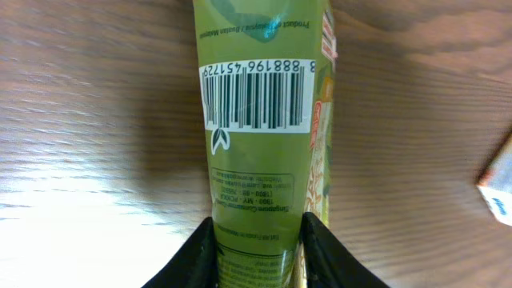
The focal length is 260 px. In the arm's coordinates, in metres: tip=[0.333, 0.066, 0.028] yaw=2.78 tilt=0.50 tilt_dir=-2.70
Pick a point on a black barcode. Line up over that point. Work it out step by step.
Black barcode: pixel (257, 100)
Where the gripper would land: (253, 238)
Offset right in the picture ≈ -0.006 m
Offset up in the picture ≈ 0.049 m
Picture right, in the arm's axes = (cos(yaw), sin(yaw)) = (cos(2.78), sin(2.78)) = (-0.935, 0.354)
Picture up, in the arm's axes = (-sin(yaw), cos(yaw)) = (-0.354, -0.935)
Move = offset right × picture right + offset up × picture up = -0.006 × (-0.935, 0.354) + 0.049 × (-0.354, -0.935) = (-0.012, -0.048) m
Goal = tip + move = (0.333, 0.066) + (-0.012, -0.048) = (0.321, 0.018) m
Distance to move = √((-0.012)² + (-0.048)²) = 0.049 m
Lined up before the move (within 0.02 m)? 0.049 ≥ 0.02, so no
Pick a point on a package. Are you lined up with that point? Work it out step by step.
Package: pixel (267, 40)
Where the gripper would land: (253, 238)
Offset right in the picture ≈ -0.003 m
Offset up in the picture ≈ 0.065 m
Picture right, in the arm's axes = (cos(yaw), sin(yaw)) = (cos(2.78), sin(2.78)) = (-0.935, 0.354)
Picture up, in the arm's axes = (-sin(yaw), cos(yaw)) = (-0.354, -0.935)
Move = offset right × picture right + offset up × picture up = -0.003 × (-0.935, 0.354) + 0.065 × (-0.354, -0.935) = (-0.020, -0.062) m
Goal = tip + move = (0.333, 0.066) + (-0.020, -0.062) = (0.313, 0.004) m
Distance to move = √((-0.020)² + (-0.062)²) = 0.065 m
Lined up (within 0.02 m)? 0.065 ≥ 0.02, so no
